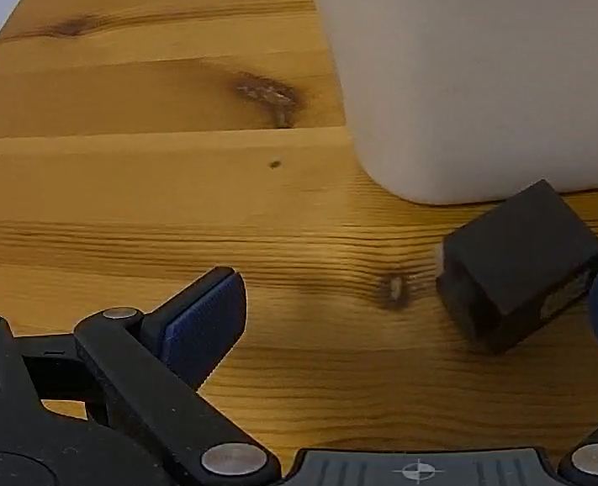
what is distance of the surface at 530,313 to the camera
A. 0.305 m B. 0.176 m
B
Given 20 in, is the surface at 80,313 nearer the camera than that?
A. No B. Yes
B
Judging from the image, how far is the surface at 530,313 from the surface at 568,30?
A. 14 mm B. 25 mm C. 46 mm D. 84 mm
D
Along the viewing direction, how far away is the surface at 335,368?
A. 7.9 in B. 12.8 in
A
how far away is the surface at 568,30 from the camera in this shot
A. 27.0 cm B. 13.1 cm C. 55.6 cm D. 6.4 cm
B
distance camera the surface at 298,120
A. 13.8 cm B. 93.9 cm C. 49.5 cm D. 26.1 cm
D
